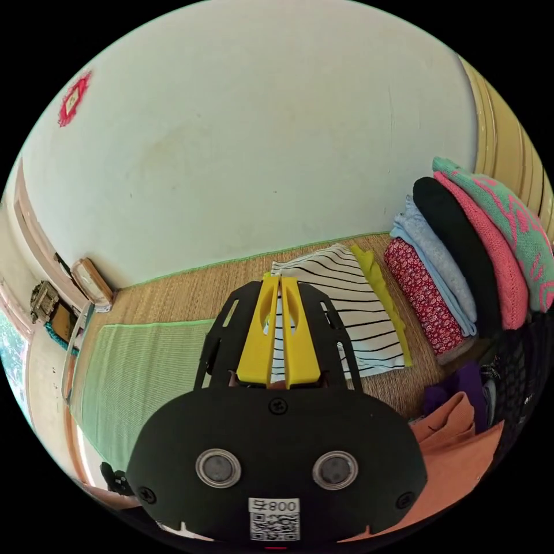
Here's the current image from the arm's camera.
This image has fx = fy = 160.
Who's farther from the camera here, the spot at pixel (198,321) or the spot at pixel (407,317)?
The spot at pixel (198,321), by depth.

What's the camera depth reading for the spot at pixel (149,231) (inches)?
The spot at pixel (149,231) sits about 18.9 inches away.

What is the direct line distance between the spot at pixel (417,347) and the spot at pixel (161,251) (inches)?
It's about 34.5 inches.

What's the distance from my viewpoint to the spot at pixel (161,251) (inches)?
Somewhere near 21.7 inches.

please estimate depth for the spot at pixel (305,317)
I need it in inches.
That's 3.3 inches.

